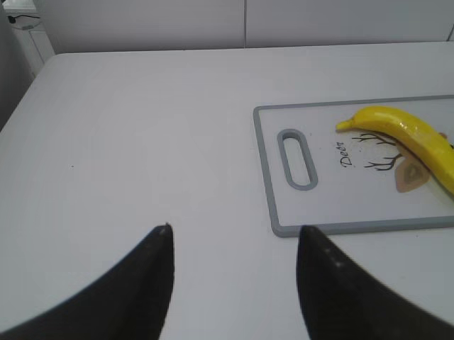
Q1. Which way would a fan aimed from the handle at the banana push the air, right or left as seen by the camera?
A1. Right.

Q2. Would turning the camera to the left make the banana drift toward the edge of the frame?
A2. Yes.

